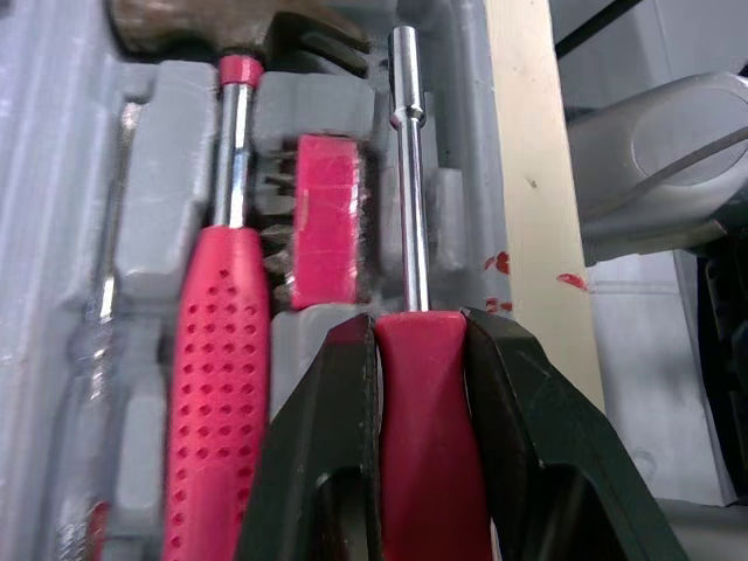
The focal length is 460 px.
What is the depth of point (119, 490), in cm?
10.3
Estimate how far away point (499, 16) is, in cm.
14.1
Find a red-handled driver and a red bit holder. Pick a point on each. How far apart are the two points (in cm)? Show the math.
Red-handled driver: at (408, 234), depth ≈ 10.8 cm
Red bit holder: at (324, 216), depth ≈ 11.8 cm
Difference in the image plane ≈ 2.2 cm
Depth difference = 11.8 − 10.8 = 1.0 cm
Straight-line distance = √(difference in the image plane² + depth difference²) = √(2.2² + 1.0²) = 2.4 cm
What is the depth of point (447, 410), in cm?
8.1
